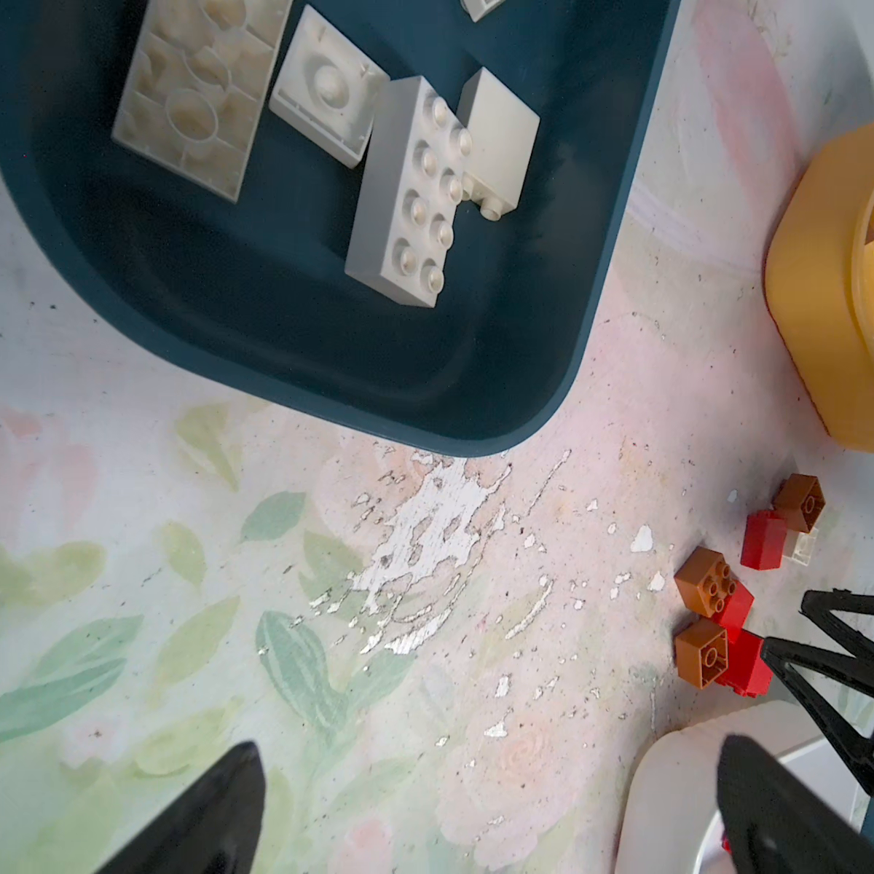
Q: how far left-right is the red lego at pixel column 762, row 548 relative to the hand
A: Right by 20.6 centimetres.
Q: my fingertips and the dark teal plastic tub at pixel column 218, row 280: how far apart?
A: ~16.4 centimetres.
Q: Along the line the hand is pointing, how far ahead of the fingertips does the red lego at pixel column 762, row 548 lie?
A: ~24.3 centimetres.
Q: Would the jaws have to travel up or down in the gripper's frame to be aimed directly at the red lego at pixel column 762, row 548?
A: Down.
